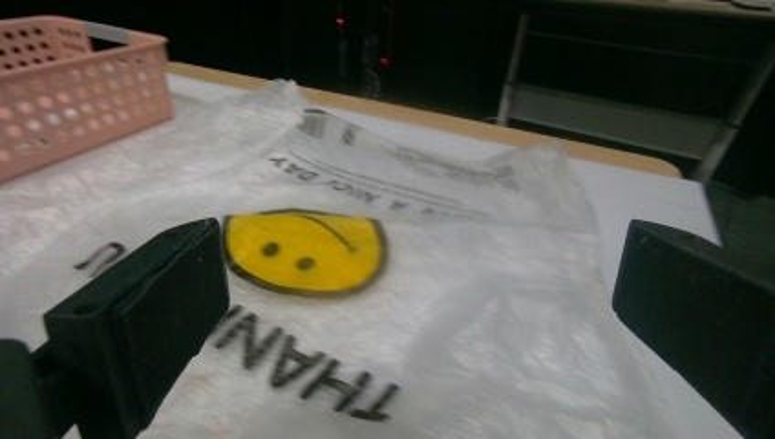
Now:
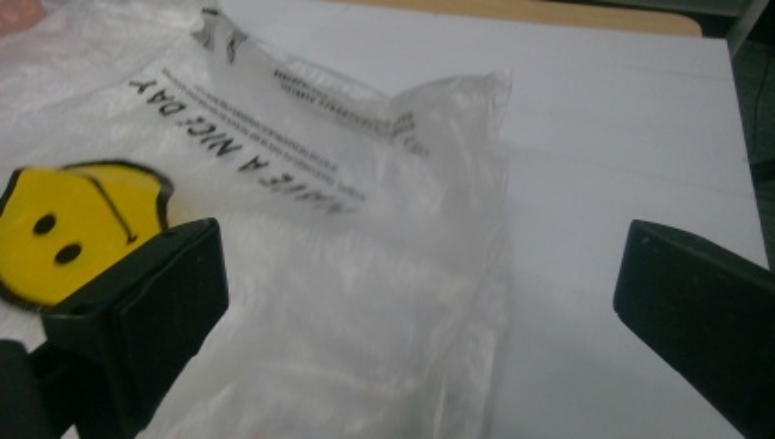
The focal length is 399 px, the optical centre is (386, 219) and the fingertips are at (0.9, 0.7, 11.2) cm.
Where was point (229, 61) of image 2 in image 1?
[347, 143]
